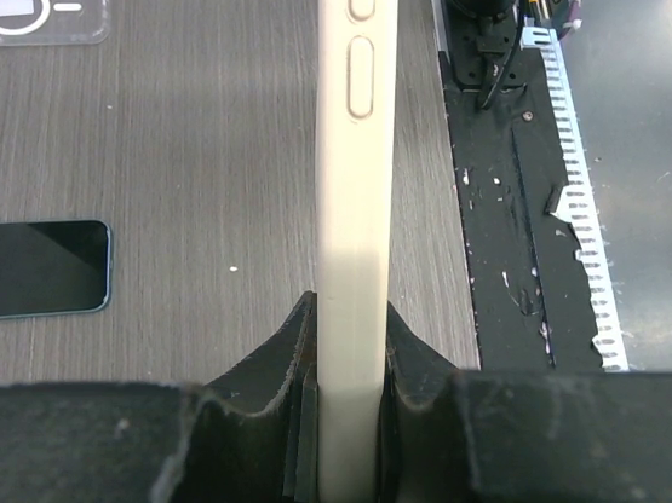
Looking at the surface at (302, 470) and the surface at (418, 5), what sits nearer the lens is the surface at (302, 470).
Between the surface at (384, 417) and the surface at (237, 21), the one closer to the camera is the surface at (384, 417).
The surface at (606, 6) is at a depth of 0.48 m.
The distance between the camera and the surface at (128, 97) comes out to 0.40 m.
Measured from the camera, the surface at (176, 61) is 0.41 m away.
